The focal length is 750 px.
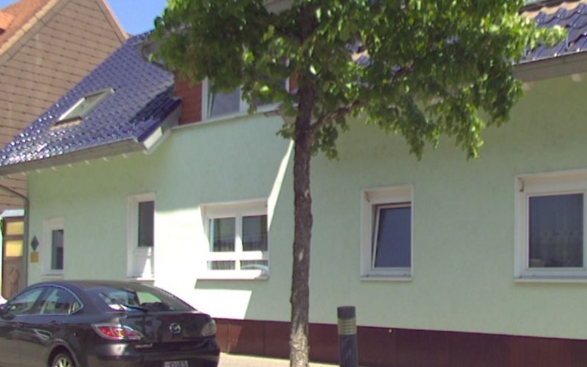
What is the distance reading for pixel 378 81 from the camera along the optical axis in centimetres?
676

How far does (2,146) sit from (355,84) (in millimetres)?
18519

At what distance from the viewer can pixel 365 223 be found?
1201 cm

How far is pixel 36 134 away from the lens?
19.6m

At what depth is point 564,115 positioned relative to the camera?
9.80m

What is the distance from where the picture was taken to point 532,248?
33.0ft

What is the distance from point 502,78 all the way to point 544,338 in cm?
466

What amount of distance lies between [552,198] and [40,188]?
44.2ft

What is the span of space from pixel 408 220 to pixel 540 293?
262 cm

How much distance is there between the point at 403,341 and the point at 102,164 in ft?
29.6

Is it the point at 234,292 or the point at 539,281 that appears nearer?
the point at 539,281

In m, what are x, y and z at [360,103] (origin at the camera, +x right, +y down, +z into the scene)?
(0.71, -0.80, 7.78)

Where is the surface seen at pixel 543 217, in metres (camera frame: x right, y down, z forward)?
(3.50, 0.46, 10.23)

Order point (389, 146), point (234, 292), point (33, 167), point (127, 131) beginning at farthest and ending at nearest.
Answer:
point (33, 167), point (127, 131), point (234, 292), point (389, 146)

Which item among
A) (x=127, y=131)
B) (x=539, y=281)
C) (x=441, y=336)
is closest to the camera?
(x=539, y=281)

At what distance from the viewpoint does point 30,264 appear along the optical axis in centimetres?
1929

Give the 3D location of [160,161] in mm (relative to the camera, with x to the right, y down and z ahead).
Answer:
(-2747, -436, 15871)

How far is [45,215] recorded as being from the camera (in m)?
19.0

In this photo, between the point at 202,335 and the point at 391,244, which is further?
the point at 391,244

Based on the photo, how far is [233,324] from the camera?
45.5 feet

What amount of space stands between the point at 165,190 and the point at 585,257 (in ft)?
29.3

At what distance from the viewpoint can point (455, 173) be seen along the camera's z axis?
10.9 metres

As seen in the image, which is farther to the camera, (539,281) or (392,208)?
(392,208)
